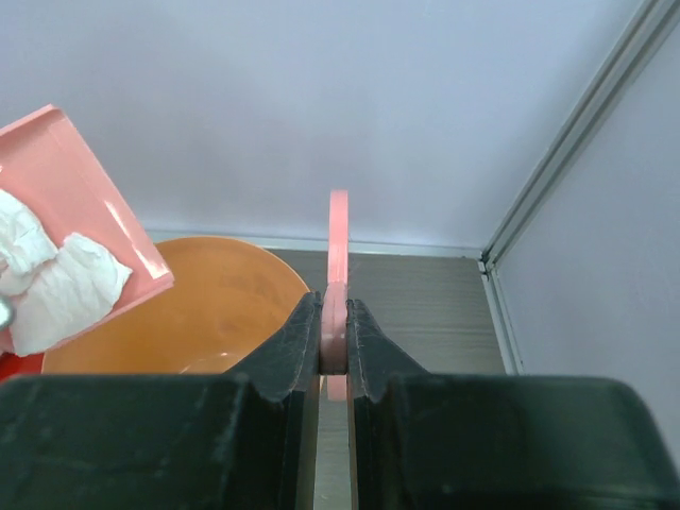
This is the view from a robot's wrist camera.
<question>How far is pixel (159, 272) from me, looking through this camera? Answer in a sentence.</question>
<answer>Pixel (159, 272) lies at roughly 30.8 centimetres from the camera.</answer>
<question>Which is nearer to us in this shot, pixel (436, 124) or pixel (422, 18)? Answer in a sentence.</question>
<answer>In the comparison between pixel (436, 124) and pixel (422, 18), the closer to the camera is pixel (422, 18).</answer>
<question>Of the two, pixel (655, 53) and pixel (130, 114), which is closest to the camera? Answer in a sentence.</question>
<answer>Between pixel (655, 53) and pixel (130, 114), the one closer to the camera is pixel (655, 53).</answer>
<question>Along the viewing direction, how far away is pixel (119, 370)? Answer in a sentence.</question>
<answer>The camera sees pixel (119, 370) at a depth of 45.3 centimetres.</answer>
